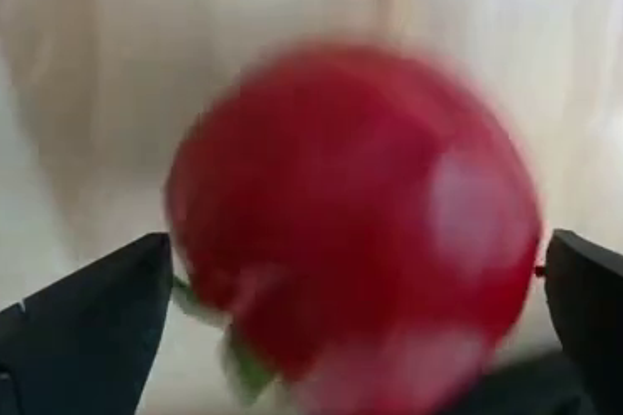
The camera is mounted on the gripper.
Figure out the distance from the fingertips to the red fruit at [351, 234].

30 mm.

